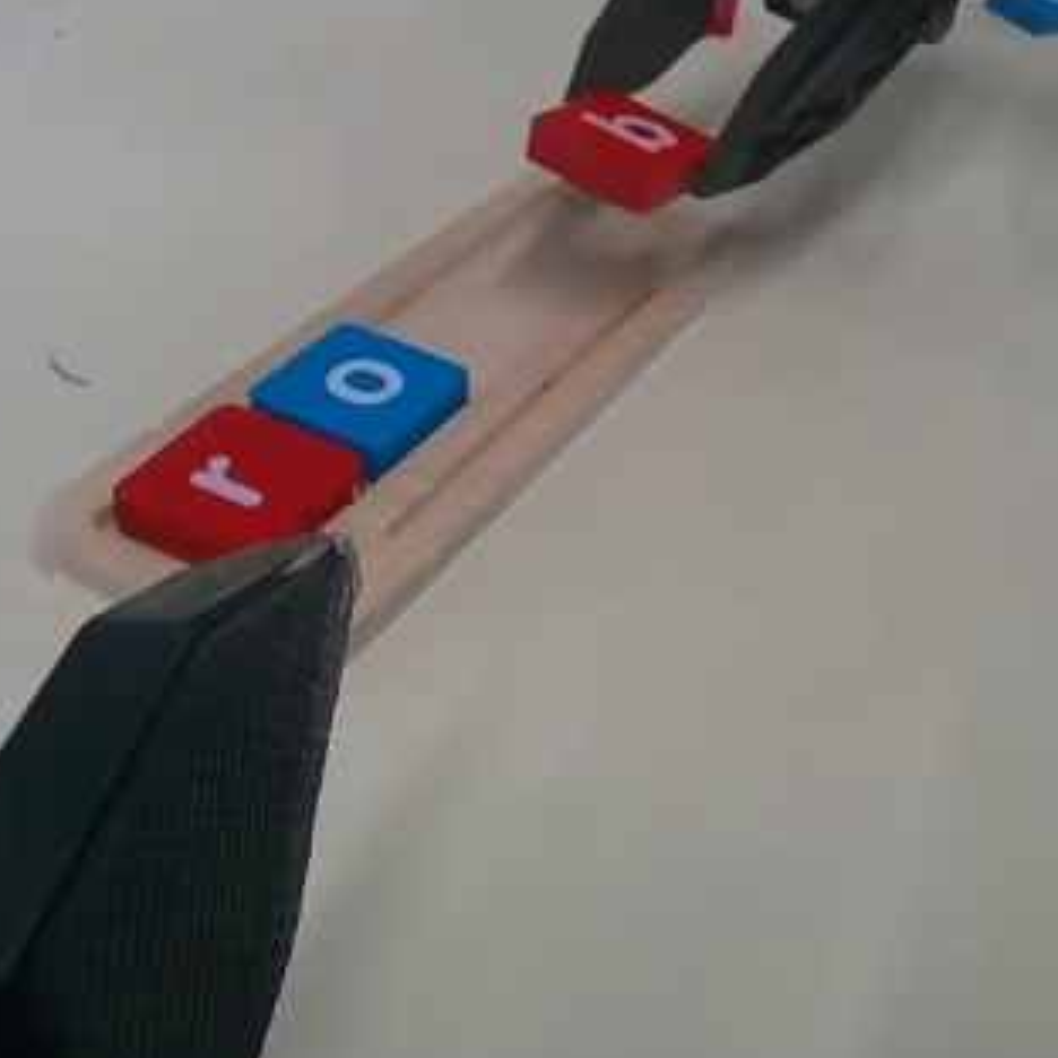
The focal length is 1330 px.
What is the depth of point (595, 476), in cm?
23.2
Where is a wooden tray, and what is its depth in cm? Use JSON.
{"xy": [551, 289], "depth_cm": 27.2}
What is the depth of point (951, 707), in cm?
19.9
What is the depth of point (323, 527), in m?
0.20
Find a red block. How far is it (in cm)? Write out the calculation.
Pixel: (242, 483)
Edge pixels: (117, 507), (350, 449)
Span in the image = √((350 - 117)² + (507 - 449)²) = 240 px
Actual span ≈ 3.5 cm
Distance from the camera = focal length × actual span / span in the image = 1330 × 3.5 / 240 = 19.4 cm
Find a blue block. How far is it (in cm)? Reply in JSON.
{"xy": [371, 391], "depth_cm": 22.0}
